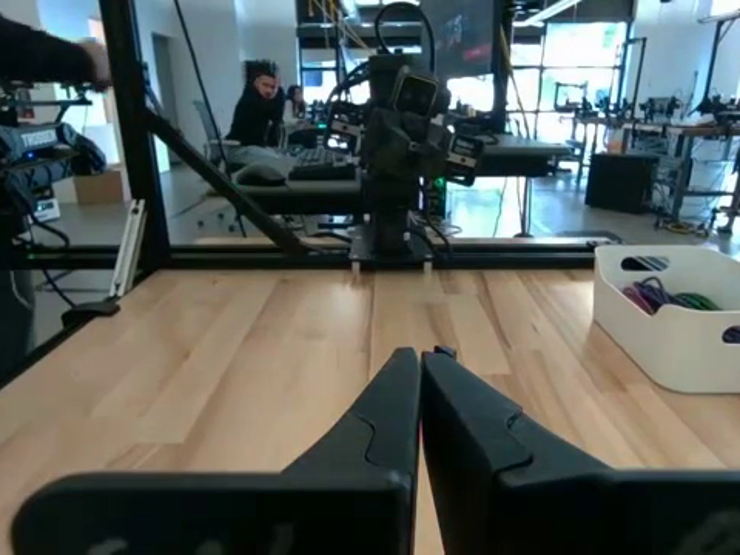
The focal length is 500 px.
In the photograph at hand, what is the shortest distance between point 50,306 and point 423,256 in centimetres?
51.1

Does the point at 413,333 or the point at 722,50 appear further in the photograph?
the point at 722,50

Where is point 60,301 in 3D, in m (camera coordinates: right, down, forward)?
(-0.414, 0.032, 0.666)

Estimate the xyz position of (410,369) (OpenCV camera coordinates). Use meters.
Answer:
(0.007, 0.017, 0.090)

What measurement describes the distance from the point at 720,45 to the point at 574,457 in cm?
564.1

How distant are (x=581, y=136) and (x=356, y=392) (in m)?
5.241

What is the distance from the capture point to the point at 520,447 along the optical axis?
0.207 feet

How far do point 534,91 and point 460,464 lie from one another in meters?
5.482

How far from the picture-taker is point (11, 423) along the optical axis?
0.403m

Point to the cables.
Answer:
[688, 301]

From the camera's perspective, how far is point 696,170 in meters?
4.462

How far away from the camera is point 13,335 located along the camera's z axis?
0.562m

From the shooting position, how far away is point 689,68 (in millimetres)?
4468

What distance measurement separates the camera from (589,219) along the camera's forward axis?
447.1cm

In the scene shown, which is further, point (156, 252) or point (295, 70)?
point (295, 70)

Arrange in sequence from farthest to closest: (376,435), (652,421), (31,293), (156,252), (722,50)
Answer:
(722,50) > (156,252) > (31,293) > (652,421) > (376,435)

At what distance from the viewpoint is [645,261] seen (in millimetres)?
588

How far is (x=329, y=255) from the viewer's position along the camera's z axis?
2.503 feet
